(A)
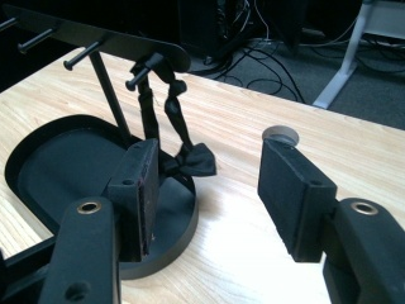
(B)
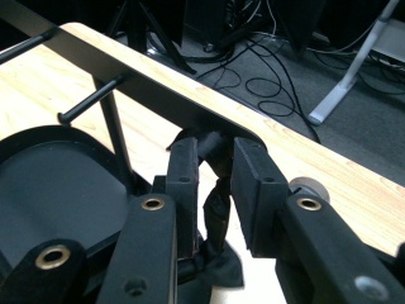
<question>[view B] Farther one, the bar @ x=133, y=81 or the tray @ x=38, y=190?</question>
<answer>The tray.</answer>
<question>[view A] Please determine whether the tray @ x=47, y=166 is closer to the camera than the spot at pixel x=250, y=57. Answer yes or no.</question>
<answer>Yes.</answer>
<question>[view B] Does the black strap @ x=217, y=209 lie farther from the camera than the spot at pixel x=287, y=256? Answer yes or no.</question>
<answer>Yes.</answer>
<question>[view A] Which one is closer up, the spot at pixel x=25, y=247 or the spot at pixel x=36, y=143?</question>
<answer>The spot at pixel x=25, y=247.</answer>
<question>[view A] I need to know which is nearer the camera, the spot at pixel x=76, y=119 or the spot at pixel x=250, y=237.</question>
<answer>The spot at pixel x=250, y=237.</answer>
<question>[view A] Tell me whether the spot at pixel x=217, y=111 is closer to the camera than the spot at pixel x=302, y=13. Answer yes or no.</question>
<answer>Yes.</answer>
